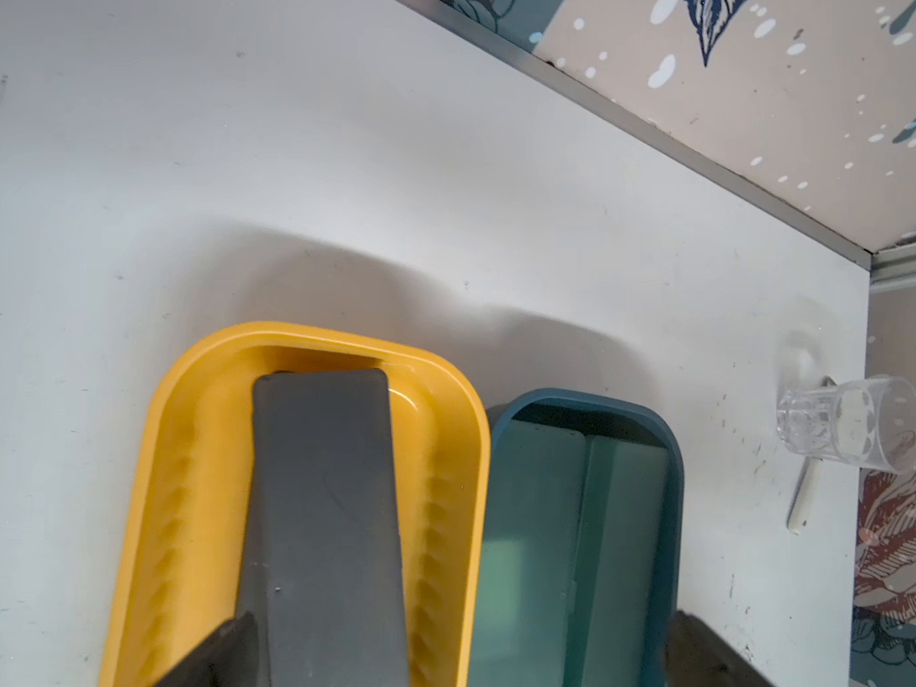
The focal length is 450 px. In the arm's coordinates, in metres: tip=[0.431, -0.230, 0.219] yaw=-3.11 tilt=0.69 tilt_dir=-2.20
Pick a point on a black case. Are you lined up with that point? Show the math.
Black case: pixel (329, 545)
Going straight down, the gripper lands at: (333, 507)
Offset right in the image ~ -0.002 m
Offset up in the image ~ -0.017 m
Image right, in the arm's axes = (cos(yaw), sin(yaw)) = (cos(-3.11), sin(-3.11)) = (-1.000, -0.032)
Image up, in the arm's axes = (-sin(yaw), cos(yaw)) = (0.032, -1.000)
Move = offset right * image right + offset up * image up = -0.002 * (-1.000, -0.032) + (-0.017) * (0.032, -1.000) = (0.001, 0.017) m
Goal = tip + move = (0.431, -0.230) + (0.001, 0.017) = (0.432, -0.213) m
Length of the move = sqrt(0.001**2 + 0.017**2) = 0.017 m
Lined up (within 0.02 m)? 0.017 < 0.02, so yes
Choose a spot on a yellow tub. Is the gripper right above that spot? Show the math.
Yellow tub: pixel (162, 476)
Going straight down, the gripper lands at: (333, 507)
Offset right in the image ~ -0.073 m
Offset up in the image ~ 0.018 m
Image right, in the arm's axes = (cos(yaw), sin(yaw)) = (cos(-3.11), sin(-3.11)) = (-1.000, -0.032)
Image up, in the arm's axes = (-sin(yaw), cos(yaw)) = (0.032, -1.000)
Move = offset right * image right + offset up * image up = -0.073 * (-1.000, -0.032) + 0.018 * (0.032, -1.000) = (0.074, -0.016) m
Goal = tip + move = (0.431, -0.230) + (0.074, -0.016) = (0.505, -0.246) m
Length of the move = sqrt(0.074**2 + (-0.016)**2) = 0.076 m
Lined up (within 0.02 m)? 0.076 >= 0.02, so no
